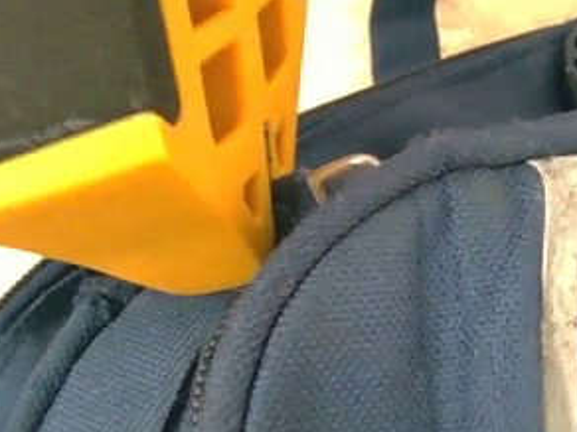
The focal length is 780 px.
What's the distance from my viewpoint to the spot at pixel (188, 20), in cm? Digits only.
7.7
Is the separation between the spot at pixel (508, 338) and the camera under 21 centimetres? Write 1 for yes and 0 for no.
1
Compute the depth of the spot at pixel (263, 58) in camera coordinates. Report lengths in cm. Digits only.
10.3
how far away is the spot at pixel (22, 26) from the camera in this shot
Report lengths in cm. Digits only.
7.0
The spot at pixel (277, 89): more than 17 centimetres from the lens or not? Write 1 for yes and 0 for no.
0
